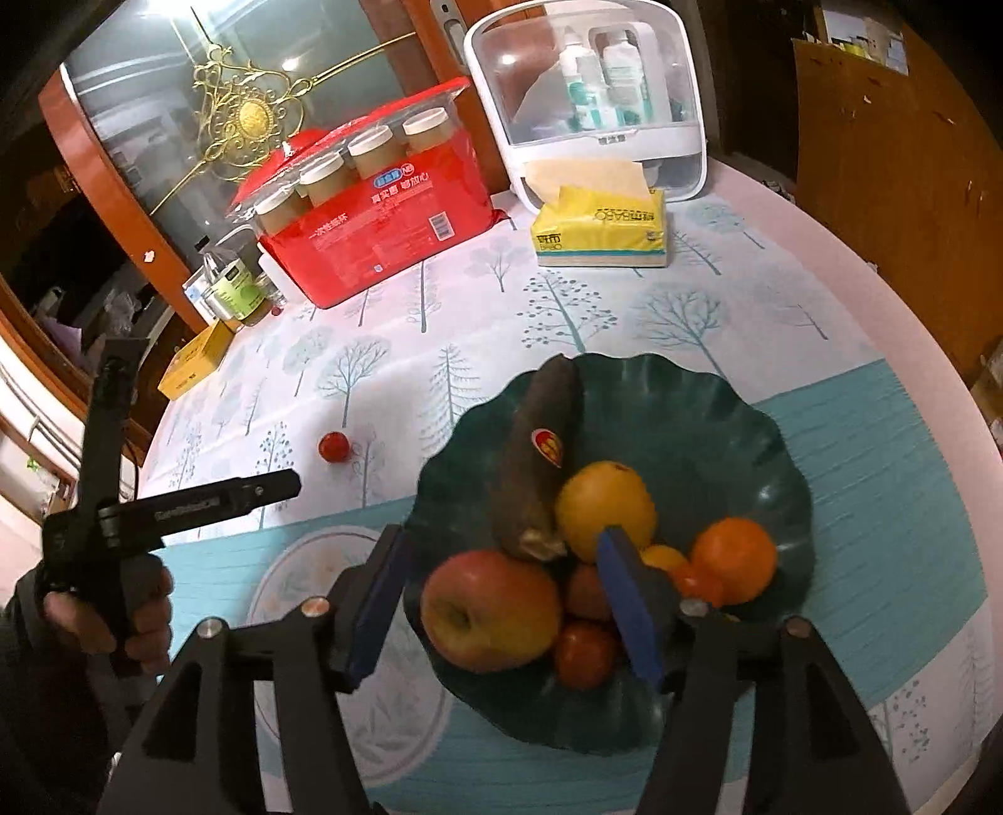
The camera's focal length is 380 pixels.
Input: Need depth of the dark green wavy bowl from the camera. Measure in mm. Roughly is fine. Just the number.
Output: 209
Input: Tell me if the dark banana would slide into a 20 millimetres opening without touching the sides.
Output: No.
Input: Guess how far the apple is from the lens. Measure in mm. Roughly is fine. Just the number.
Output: 153
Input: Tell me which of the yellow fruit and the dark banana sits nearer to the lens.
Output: yellow fruit
